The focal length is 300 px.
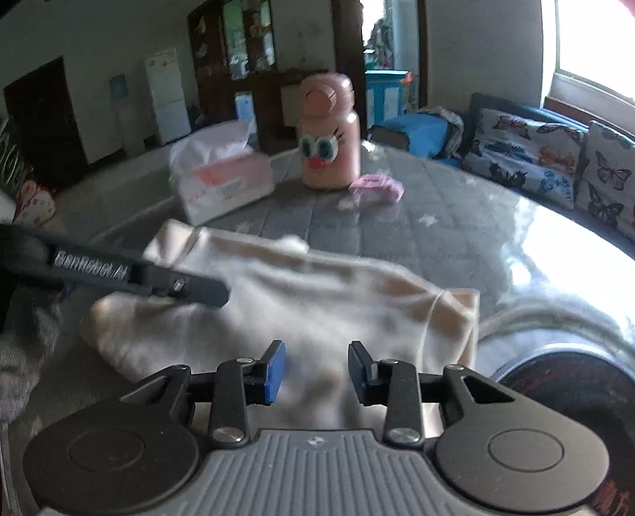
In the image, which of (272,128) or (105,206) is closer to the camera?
(105,206)

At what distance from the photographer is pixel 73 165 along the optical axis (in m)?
3.363

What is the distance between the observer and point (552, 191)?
3.430 ft

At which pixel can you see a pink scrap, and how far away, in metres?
(376, 188), 0.369 metres

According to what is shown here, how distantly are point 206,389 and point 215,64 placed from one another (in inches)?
186.23

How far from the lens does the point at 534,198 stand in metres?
1.078

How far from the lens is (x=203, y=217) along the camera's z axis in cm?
35.0

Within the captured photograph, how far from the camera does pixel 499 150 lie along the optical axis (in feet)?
4.086

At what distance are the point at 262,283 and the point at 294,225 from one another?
127 mm

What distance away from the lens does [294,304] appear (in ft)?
0.661

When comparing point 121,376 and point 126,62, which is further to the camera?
point 126,62

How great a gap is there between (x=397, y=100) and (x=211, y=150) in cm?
342.3

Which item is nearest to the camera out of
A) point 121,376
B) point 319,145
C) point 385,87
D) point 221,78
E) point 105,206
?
point 121,376

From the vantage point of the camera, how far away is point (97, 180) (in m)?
3.234

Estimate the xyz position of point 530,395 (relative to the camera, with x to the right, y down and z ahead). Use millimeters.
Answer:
(149, 93, 153)

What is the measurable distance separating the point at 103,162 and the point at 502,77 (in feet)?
16.765

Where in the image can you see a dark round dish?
(570,383)

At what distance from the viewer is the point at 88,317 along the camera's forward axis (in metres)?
0.189

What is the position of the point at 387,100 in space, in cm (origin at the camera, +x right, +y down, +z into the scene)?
(78.9, -179.7, 299.8)
